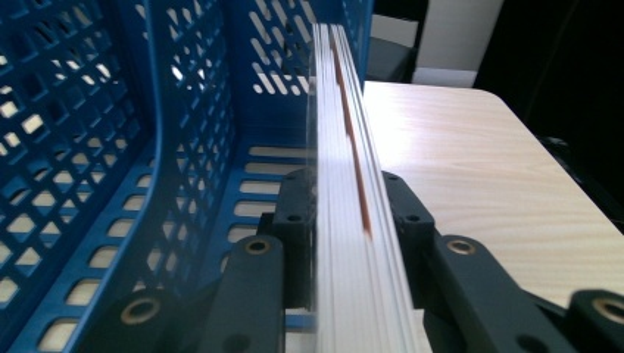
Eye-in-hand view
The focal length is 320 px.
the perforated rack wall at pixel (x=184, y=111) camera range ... 6.4 in.
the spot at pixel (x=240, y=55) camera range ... 9.7 in.
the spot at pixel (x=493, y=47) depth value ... 45.9 in.
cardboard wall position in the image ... Cardboard wall not visible.
